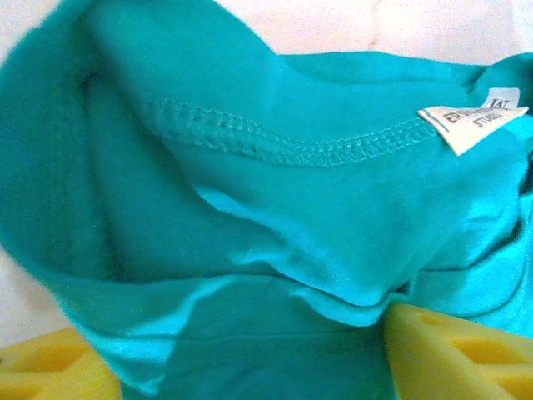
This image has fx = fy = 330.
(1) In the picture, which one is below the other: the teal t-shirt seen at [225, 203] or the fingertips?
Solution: the fingertips
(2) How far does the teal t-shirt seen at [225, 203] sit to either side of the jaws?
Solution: left 0.011 m
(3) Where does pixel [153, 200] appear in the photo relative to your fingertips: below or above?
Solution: above
